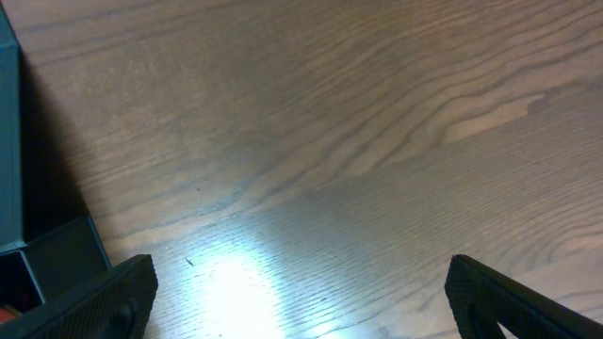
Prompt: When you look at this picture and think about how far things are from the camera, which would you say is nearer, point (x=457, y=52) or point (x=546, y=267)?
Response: Point (x=457, y=52)

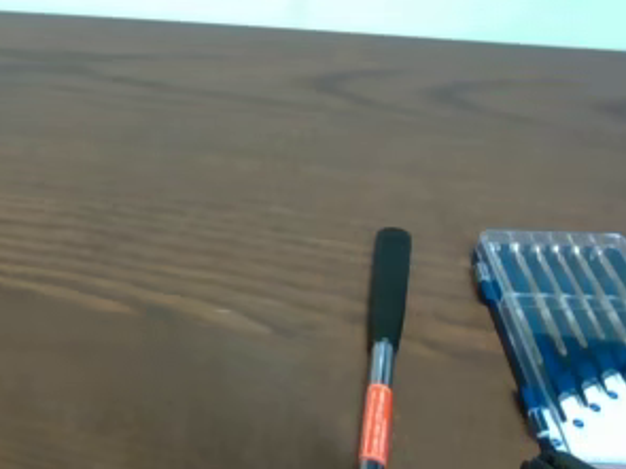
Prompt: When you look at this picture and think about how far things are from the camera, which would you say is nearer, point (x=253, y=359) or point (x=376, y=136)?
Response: Point (x=253, y=359)

